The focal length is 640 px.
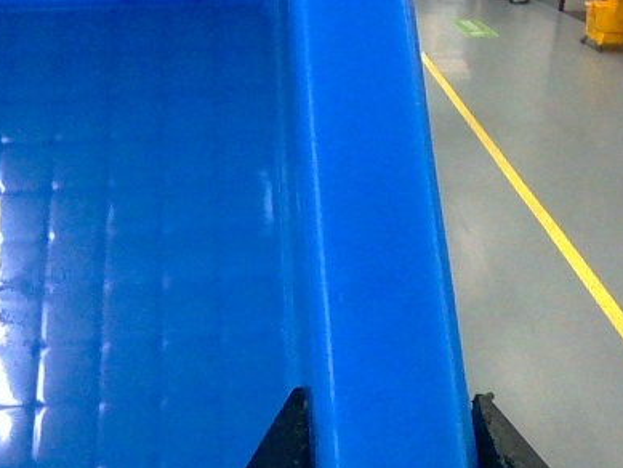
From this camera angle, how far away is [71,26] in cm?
27.3

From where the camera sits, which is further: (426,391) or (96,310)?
(96,310)

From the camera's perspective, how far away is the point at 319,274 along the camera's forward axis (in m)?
0.08

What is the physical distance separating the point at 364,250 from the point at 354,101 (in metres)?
0.02

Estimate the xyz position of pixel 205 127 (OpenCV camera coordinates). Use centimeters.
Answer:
(-4.1, -4.2, 25.5)

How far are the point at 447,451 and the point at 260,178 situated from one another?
0.19 metres

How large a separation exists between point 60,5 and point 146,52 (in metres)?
0.05

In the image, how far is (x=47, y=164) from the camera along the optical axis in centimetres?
24.8

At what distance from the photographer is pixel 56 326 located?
0.23m

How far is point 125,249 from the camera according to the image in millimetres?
237

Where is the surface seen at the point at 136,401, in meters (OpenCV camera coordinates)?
(-0.059, 0.057, 0.216)

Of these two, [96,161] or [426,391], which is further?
[96,161]

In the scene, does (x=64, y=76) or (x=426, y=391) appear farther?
(x=64, y=76)

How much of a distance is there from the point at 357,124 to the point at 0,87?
225 mm

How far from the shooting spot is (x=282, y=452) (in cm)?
7.5

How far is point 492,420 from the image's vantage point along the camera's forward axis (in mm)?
79

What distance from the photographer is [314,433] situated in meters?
0.07

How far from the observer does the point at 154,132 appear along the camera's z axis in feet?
0.83

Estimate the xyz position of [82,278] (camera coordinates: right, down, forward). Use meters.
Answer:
(-0.082, 0.016, 0.233)

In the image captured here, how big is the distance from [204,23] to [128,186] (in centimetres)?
8.0
